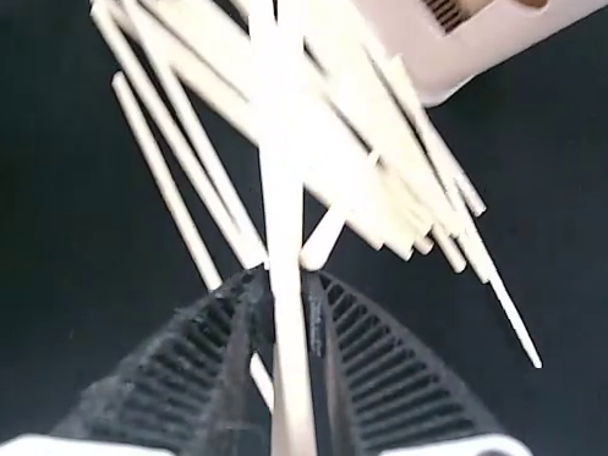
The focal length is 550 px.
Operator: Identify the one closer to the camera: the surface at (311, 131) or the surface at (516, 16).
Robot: The surface at (516, 16)
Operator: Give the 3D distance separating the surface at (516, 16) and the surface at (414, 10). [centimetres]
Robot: 6.2cm
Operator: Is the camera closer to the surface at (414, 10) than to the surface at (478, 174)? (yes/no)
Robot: Yes
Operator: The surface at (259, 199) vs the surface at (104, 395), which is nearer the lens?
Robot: The surface at (104, 395)
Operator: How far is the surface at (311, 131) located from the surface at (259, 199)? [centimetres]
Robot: 4.5cm
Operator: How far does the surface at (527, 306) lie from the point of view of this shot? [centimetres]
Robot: 31.9cm
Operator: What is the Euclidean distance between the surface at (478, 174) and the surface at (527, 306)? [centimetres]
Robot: 8.1cm
